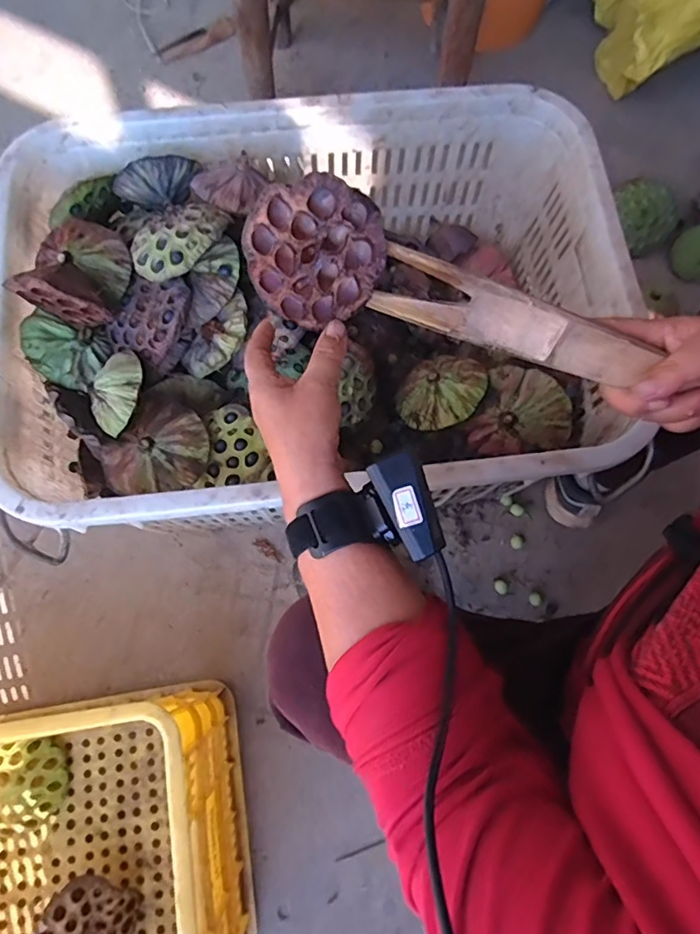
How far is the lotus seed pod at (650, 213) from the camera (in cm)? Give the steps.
Edges: (636, 178), (658, 250)
Physical span ≈ 13.9 cm
Apparent span = √((658 − 636)² + (250 − 178)²) = 75 px
Focal length ≈ 550 px
Distance = focal length × physical span ÷ apparent span = 550 × 13.9 ÷ 75 = 101.9 cm
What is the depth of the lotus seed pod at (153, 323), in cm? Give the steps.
Edges: (182, 277), (140, 357)
Physical span ≈ 10.3 cm
Apparent span = √((182 − 140)² + (357 − 277)²) = 90 px
Distance = focal length × physical span ÷ apparent span = 550 × 10.3 ÷ 90 = 62.9 cm
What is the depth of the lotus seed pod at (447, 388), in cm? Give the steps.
Edges: (397, 394), (486, 393)
Physical span ≈ 11.7 cm
Apparent span = √((486 − 397)² + (394 − 393)²) = 89 px
Distance = focal length × physical span ÷ apparent span = 550 × 11.7 ÷ 89 = 72.3 cm
